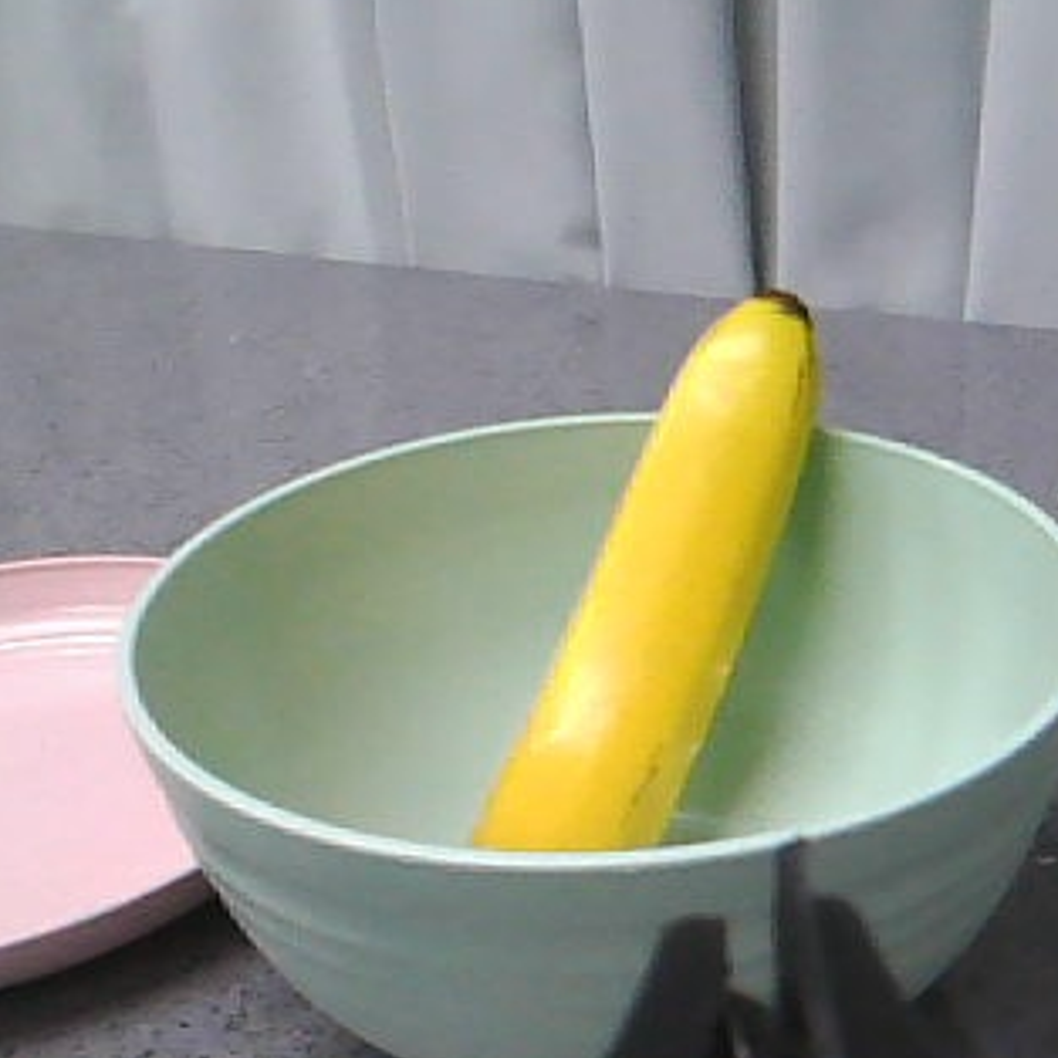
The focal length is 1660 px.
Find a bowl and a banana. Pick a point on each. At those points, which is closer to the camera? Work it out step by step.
Bowl: pixel (332, 657), depth ≈ 40.4 cm
Banana: pixel (596, 772), depth ≈ 36.7 cm
Compare the depths: 36.7 < 40.4
Closer to the camera: banana
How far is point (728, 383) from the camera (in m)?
0.40
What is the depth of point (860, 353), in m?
0.79
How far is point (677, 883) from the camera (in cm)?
26.2
